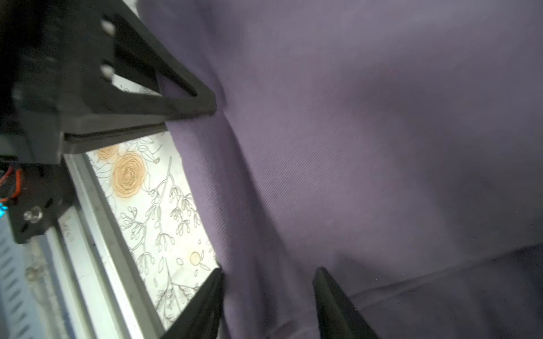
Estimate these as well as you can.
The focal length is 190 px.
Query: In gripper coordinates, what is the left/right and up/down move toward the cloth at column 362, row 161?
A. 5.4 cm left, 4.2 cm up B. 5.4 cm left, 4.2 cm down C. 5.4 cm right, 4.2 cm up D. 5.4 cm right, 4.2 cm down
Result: C.
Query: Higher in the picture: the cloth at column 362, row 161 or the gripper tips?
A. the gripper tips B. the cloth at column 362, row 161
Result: B.
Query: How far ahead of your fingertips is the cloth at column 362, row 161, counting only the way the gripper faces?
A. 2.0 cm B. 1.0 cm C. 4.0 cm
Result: C.
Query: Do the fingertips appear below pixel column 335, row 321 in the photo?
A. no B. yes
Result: A.
